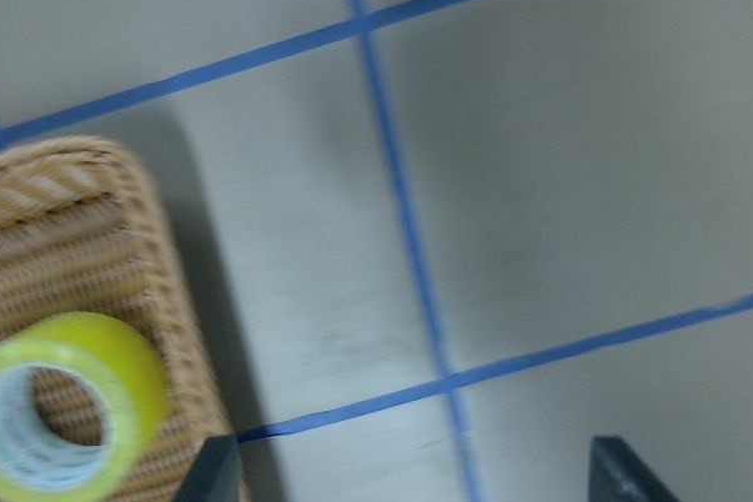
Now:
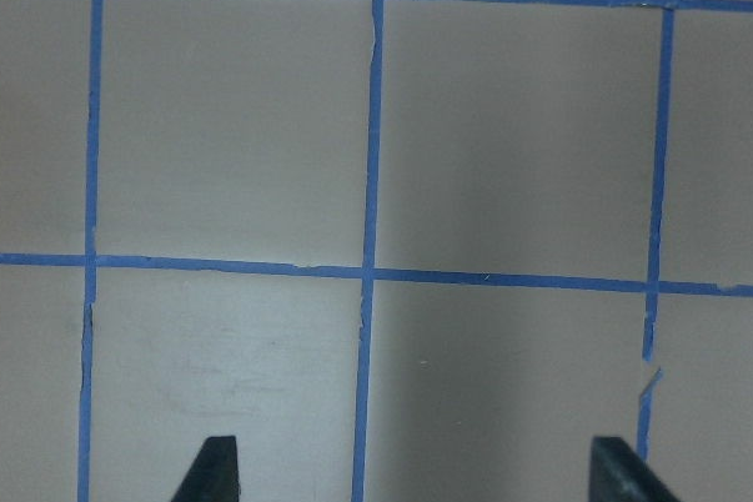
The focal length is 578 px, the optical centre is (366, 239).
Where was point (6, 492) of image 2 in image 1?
out of view
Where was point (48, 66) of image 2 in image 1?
[188, 191]
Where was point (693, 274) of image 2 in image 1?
out of view
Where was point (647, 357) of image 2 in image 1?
out of view
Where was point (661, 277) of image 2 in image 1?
out of view
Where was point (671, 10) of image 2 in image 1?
out of view
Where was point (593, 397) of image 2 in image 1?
out of view
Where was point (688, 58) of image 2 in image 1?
out of view
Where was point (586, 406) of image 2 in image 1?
out of view
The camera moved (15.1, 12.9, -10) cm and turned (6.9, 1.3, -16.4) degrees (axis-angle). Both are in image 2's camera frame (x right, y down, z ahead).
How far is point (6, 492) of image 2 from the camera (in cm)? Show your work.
Same point in image 1: out of view, so can't triangulate
Estimated depth ≈ 51.1 cm
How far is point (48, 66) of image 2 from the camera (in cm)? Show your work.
Same point in image 1: (188, 191)
Lens distortion: small
Without the rotation = (188, 191) rotated by (-6.9, -1.3, 16.4) degrees = (186, 210)
Disparity in y = 210 − 66 = 144 px
Pixels from centre = 210 − 239 = -29 px
Depth = (focal length × move down − pixels from centre × move ahead) ÷ disparity = (578 × 12.9 − (-29) × (-10)) ÷ 144 = (7456.2 − 290) ÷ 144 = 7166.2 ÷ 144 = 49.8 cm
